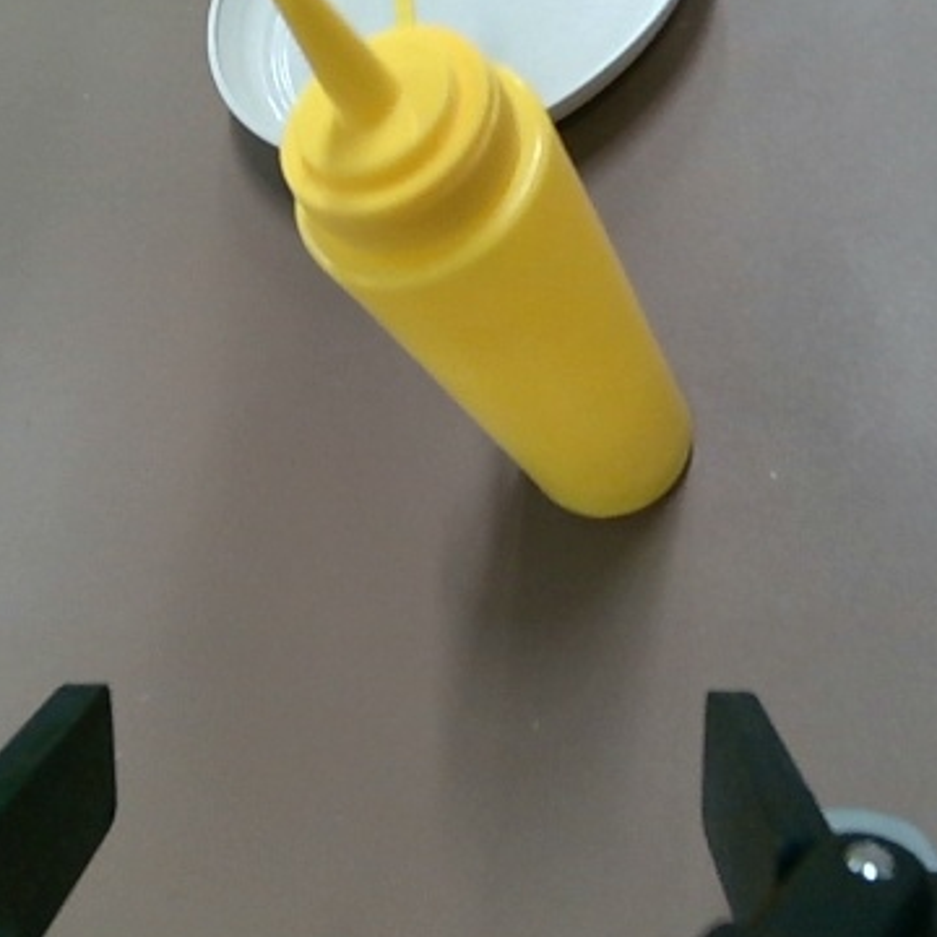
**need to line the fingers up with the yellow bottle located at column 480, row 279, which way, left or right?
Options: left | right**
right

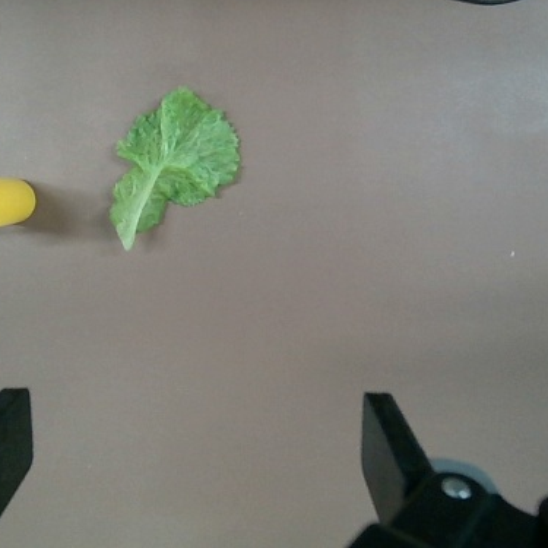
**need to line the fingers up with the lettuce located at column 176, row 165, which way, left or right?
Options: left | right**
left

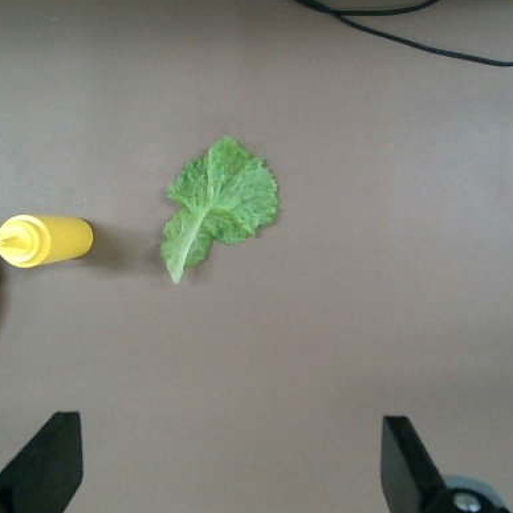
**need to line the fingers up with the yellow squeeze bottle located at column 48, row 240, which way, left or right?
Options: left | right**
left

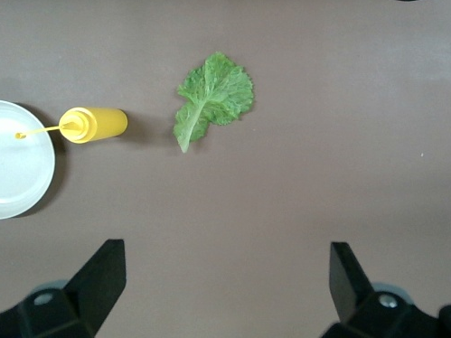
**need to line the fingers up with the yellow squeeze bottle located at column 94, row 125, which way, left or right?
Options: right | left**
left

